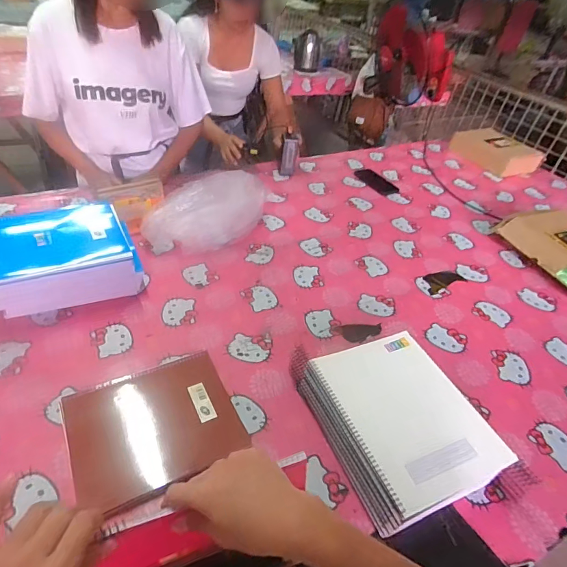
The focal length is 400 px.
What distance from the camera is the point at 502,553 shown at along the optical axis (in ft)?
1.960

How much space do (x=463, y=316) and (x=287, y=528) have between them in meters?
0.755

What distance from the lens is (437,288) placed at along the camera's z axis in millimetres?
1023

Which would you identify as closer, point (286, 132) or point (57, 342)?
point (57, 342)

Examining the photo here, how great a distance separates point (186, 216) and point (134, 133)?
0.384 m

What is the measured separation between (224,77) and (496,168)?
1150mm

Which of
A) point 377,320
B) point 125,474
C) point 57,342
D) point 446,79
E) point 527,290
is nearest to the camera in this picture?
point 125,474

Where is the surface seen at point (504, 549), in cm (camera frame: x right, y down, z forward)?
(31.8, 38.4, 60.2)

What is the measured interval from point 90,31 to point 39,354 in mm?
827

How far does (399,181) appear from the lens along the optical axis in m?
1.455

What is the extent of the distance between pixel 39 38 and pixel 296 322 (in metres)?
0.961

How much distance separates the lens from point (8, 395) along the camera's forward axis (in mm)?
660

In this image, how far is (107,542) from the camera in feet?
1.158

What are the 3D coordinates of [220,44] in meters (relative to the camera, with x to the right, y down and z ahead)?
(-0.228, -0.867, 1.413)

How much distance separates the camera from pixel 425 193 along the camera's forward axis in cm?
141.4

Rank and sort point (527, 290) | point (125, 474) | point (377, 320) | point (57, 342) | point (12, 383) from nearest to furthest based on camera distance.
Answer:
point (125, 474) < point (12, 383) < point (57, 342) < point (377, 320) < point (527, 290)

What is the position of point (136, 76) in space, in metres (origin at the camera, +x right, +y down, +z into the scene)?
(-0.421, -0.593, 1.108)

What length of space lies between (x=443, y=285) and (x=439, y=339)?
0.199 m

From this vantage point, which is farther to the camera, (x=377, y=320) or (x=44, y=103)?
(x=44, y=103)

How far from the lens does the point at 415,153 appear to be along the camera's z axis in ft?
5.509

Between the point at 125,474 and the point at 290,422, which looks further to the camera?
the point at 290,422

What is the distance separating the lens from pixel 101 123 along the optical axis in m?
1.077

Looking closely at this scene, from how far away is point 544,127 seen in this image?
5.569ft
